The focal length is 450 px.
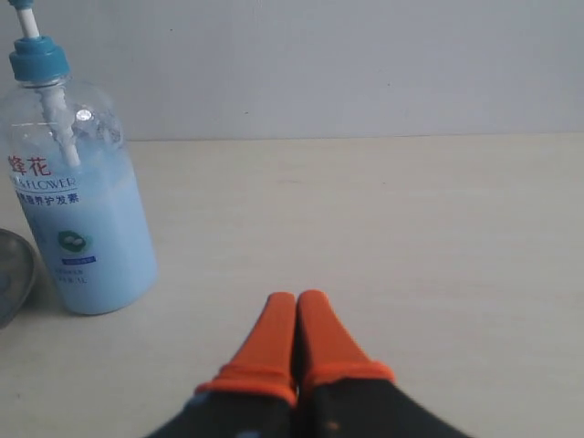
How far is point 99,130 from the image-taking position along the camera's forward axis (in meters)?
0.33

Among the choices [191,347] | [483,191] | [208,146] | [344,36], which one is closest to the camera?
[191,347]

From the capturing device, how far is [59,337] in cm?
36.9

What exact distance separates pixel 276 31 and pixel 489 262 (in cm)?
39.6

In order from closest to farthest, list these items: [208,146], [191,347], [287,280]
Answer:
[191,347], [287,280], [208,146]

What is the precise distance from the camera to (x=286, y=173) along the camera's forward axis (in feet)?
1.95

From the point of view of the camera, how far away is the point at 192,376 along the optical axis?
1.083ft

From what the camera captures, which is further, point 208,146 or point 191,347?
point 208,146

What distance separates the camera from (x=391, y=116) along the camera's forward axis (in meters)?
0.66

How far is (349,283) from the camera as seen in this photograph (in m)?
0.41

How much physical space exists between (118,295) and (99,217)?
0.08m

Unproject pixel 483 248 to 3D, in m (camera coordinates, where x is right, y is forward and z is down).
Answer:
(0.186, 0.437, 0.045)

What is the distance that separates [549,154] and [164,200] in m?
0.50

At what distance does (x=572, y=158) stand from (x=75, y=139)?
58.1cm

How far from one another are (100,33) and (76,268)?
0.40 meters

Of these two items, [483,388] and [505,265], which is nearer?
[483,388]

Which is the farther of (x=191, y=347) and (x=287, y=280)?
(x=287, y=280)

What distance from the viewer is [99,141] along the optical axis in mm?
331

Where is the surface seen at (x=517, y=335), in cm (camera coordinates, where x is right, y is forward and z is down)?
(17.3, 34.5, 10.1)

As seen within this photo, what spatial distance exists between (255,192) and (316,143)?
0.16m

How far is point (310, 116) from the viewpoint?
2.192 feet

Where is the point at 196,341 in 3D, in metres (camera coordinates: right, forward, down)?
(-0.074, 0.358, 0.111)

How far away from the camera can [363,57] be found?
61.5cm
